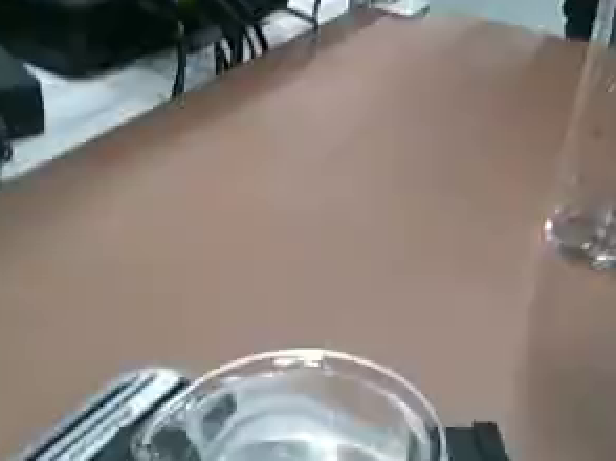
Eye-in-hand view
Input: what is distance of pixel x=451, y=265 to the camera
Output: Looks like 39.9 centimeters.
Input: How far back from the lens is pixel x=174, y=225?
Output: That's 41.6 centimeters.
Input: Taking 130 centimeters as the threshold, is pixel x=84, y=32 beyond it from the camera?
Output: No.
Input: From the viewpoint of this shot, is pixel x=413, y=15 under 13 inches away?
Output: No.
